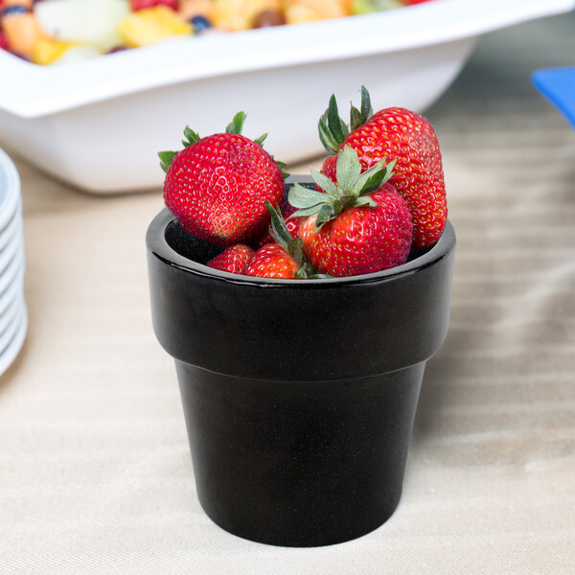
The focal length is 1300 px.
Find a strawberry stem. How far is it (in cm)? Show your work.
Pixel: (341, 190)
Edge pixels: (291, 215), (394, 163)
Span in pixels = √((394 - 291)² + (215 - 163)²) = 115 px
Actual span ≈ 3.7 cm
Depth = focal length · actual span / span in pixels = 1300 · 3.7 / 115 = 41.8 cm
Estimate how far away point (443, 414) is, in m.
0.55
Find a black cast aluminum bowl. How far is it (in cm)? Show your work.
Pixel: (296, 385)
Edge pixels: (167, 210), (359, 535)
Span in pixels = √((359 - 167)² + (535 - 210)²) = 377 px
Actual span ≈ 12.8 cm
Depth = focal length · actual span / span in pixels = 1300 · 12.8 / 377 = 44.1 cm
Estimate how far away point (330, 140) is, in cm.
45.4
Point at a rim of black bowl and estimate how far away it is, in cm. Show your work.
Pixel: (200, 269)
Edge pixels: (149, 249), (442, 258)
Span in pixels = √((442 - 149)² + (258 - 249)²) = 293 px
Actual span ≈ 9.8 cm
Depth = focal length · actual span / span in pixels = 1300 · 9.8 / 293 = 43.5 cm
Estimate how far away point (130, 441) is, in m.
0.54
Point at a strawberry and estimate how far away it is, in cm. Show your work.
Pixel: (400, 148)
Edge pixels: (333, 96), (446, 218)
Span in pixels = √((446 - 333)² + (218 - 96)²) = 166 px
Actual span ≈ 5.7 cm
Depth = focal length · actual span / span in pixels = 1300 · 5.7 / 166 = 44.6 cm
